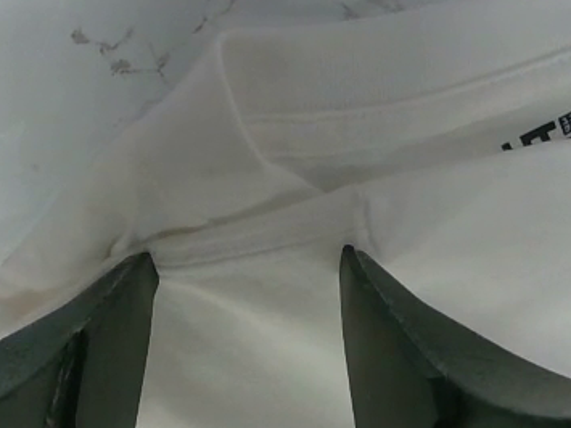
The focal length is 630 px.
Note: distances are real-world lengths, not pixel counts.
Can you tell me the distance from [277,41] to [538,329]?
111 millimetres

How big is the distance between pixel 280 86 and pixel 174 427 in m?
0.10

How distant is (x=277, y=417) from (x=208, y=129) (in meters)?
0.09

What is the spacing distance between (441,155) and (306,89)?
0.120 ft

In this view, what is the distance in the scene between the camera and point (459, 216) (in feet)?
0.51

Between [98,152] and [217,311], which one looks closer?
[98,152]

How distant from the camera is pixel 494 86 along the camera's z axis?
145 mm

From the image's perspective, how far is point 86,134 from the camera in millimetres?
134

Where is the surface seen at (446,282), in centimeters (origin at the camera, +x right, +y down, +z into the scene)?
(4.1, 1.7, 16.5)

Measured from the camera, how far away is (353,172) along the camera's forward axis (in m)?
0.15

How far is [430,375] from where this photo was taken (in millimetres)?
82

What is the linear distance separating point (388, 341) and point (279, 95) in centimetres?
6.1

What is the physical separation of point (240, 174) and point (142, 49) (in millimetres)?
35

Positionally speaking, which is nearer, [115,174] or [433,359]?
[433,359]

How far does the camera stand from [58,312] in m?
0.10

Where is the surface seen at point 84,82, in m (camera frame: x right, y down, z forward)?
(-0.042, -0.027, 0.129)

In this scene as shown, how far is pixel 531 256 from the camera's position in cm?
16.6

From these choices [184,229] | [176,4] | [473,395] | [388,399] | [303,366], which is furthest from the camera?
[303,366]

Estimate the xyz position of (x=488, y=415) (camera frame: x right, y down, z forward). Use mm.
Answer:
(19, 19, 62)

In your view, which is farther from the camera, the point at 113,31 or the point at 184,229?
the point at 184,229

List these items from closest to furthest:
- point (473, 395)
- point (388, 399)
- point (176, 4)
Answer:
point (473, 395)
point (388, 399)
point (176, 4)

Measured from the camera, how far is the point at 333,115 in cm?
14.1

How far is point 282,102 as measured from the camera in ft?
0.45
